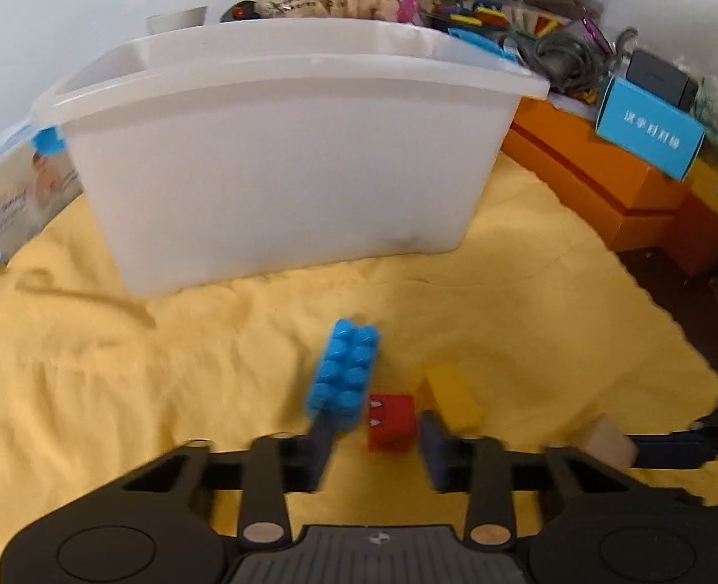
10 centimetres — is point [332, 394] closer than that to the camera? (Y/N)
N
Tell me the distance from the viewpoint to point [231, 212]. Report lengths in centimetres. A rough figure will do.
19
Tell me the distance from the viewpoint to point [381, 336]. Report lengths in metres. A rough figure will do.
0.21
